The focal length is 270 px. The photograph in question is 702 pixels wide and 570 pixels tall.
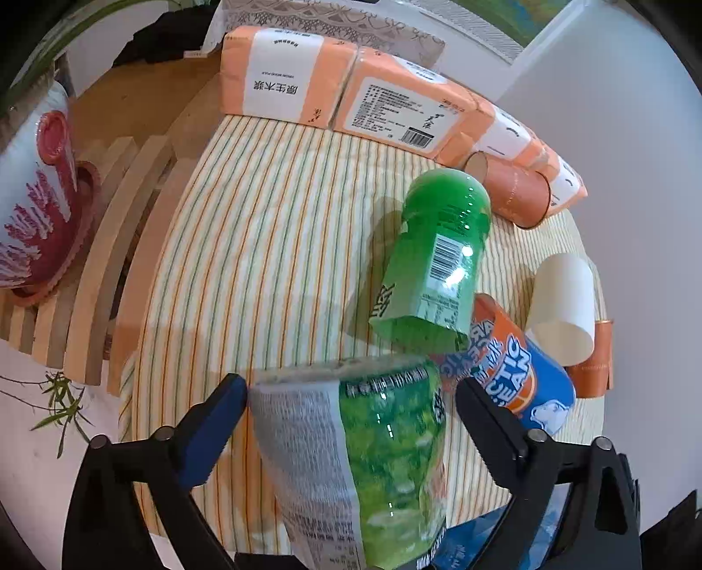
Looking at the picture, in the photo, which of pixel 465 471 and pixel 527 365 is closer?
pixel 527 365

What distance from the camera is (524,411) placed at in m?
0.139

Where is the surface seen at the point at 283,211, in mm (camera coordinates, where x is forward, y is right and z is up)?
(182, -50, 62)

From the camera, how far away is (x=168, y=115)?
49.9 cm

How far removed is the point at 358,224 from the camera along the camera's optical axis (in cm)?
19.9

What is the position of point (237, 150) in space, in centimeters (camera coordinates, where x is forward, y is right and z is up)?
(18.4, -9.6, 12.3)

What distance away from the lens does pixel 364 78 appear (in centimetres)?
16.5

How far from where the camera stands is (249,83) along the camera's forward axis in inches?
6.41

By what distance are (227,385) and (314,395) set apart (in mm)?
41

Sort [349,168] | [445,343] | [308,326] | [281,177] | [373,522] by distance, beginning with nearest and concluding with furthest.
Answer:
[373,522], [445,343], [308,326], [281,177], [349,168]

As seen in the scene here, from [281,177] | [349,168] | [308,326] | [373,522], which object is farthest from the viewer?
[349,168]

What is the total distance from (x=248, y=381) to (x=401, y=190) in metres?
0.196

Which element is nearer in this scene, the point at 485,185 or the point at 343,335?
the point at 343,335

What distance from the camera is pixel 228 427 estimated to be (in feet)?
0.282

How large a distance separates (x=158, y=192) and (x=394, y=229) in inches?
8.93

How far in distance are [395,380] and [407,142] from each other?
23.7cm

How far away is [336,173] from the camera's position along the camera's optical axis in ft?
0.679

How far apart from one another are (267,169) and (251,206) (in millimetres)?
38

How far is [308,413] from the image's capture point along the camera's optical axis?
0.252 feet

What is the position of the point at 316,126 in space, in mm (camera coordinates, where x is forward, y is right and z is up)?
(214, -34, 161)

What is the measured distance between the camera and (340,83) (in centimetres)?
17.1

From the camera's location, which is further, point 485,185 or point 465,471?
point 485,185

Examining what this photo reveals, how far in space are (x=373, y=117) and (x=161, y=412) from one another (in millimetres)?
279
